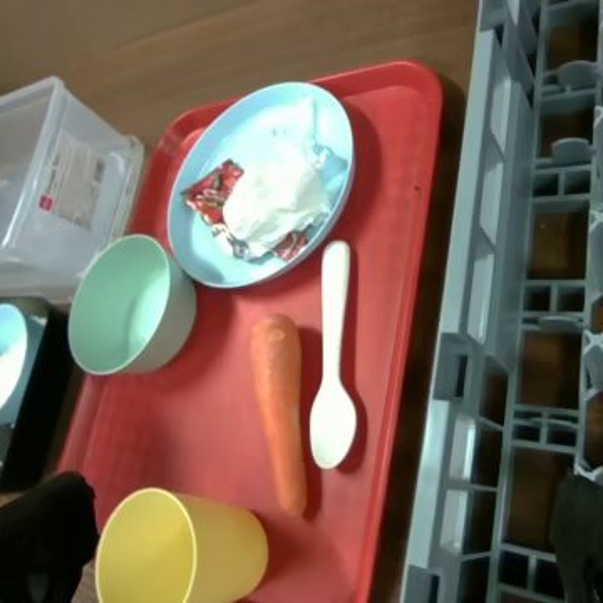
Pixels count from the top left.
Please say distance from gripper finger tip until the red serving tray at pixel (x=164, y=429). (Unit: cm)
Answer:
36 cm
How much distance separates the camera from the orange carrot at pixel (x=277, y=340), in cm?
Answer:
36 cm
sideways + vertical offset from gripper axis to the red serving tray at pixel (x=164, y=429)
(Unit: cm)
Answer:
13 cm to the left, 20 cm down
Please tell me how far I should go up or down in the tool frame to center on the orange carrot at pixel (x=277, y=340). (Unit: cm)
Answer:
10 cm down
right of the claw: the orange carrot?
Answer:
No
